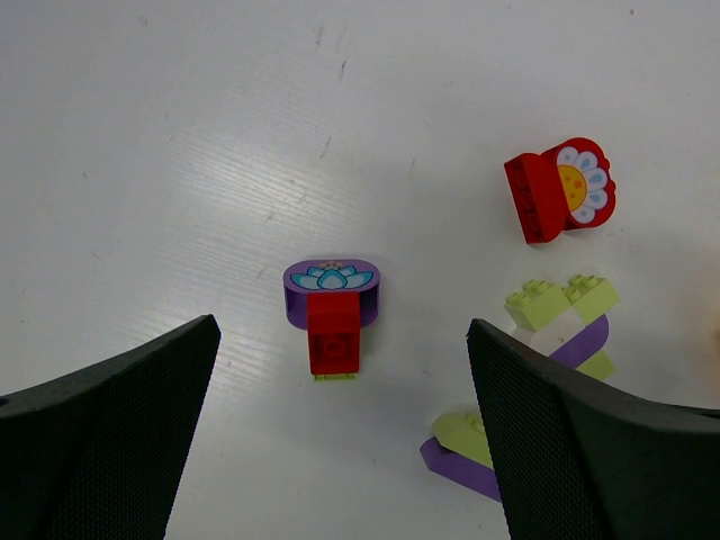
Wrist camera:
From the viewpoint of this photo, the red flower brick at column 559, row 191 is 11.8 in away.
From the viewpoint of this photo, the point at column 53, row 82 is 12.1 in away.
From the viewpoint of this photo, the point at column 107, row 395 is 3.4 in away.
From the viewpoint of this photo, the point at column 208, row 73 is 12.3 in away.
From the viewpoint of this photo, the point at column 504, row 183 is 12.9 in away.
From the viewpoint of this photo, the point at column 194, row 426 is 5.1 in away.
